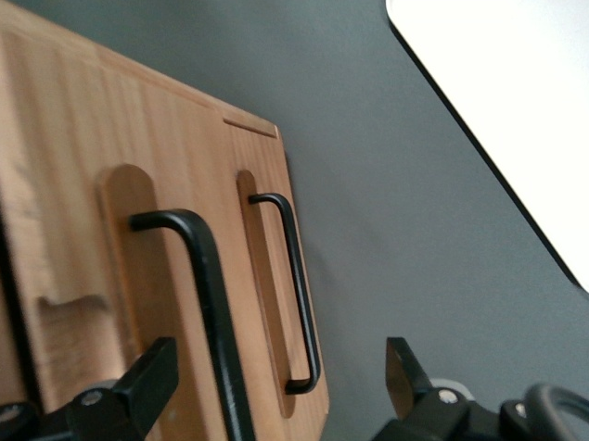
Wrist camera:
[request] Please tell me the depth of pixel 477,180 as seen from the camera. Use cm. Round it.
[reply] 36 cm
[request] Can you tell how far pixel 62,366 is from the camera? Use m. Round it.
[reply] 0.13 m
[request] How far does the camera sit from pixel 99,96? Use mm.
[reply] 168 mm
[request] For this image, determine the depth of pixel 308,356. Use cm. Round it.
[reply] 30 cm
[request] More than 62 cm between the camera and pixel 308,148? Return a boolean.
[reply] false
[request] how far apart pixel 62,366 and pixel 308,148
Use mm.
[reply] 321 mm
